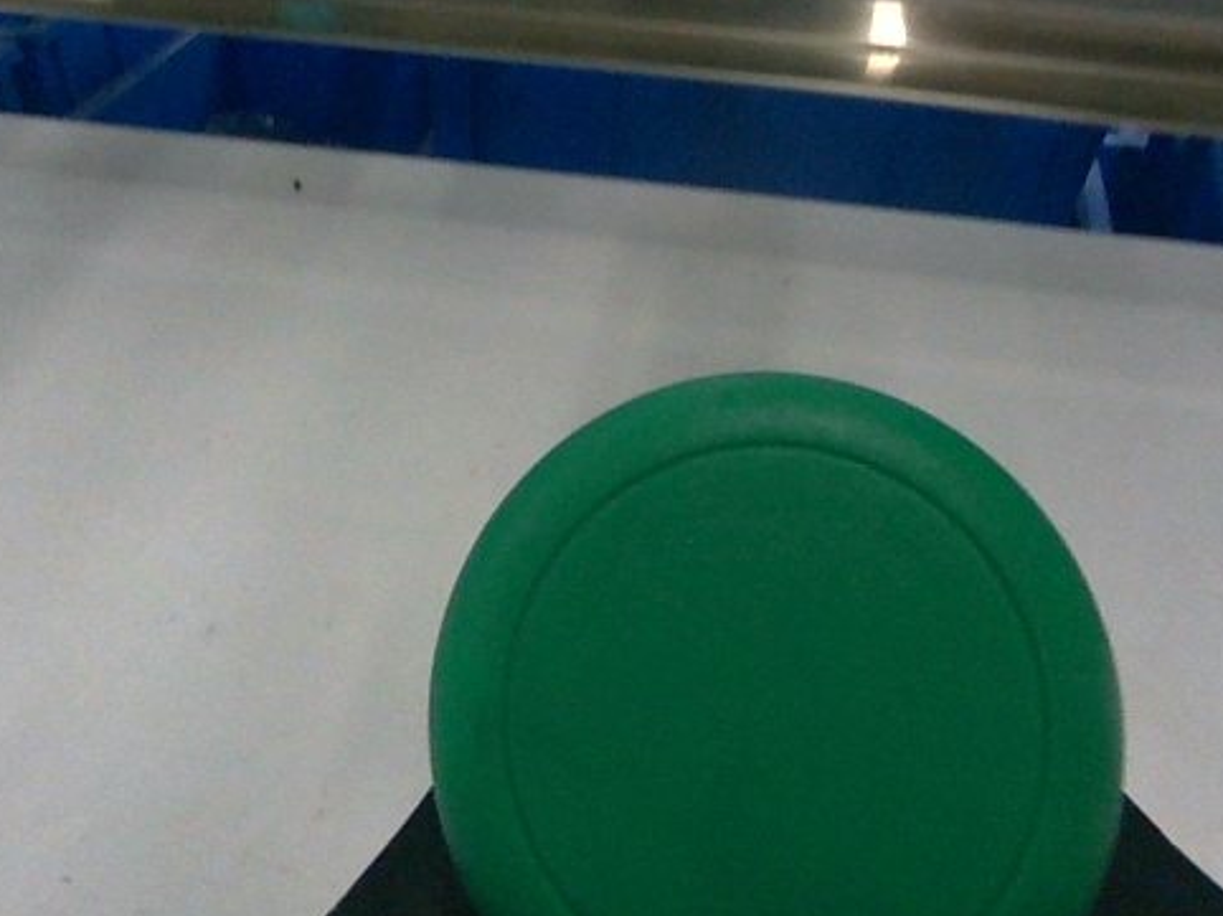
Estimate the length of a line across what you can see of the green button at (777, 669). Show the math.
True size ≈ 4.4 cm
Endpoints: (435, 669), (1115, 669)
Size in pixels = 1115 − 435 = 680 px
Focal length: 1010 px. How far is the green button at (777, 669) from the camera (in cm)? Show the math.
Depth = focal length × true size / size in pixels = 1010 × 4.4 / 680 = 6.5 cm
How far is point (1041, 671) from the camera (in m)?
0.06
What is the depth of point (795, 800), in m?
0.06
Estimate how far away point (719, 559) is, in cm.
6.5
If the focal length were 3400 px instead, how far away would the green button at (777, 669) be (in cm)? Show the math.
Depth = focal length × true size / size in pixels = 3400 × 4.4 / 680 = 22.0 cm
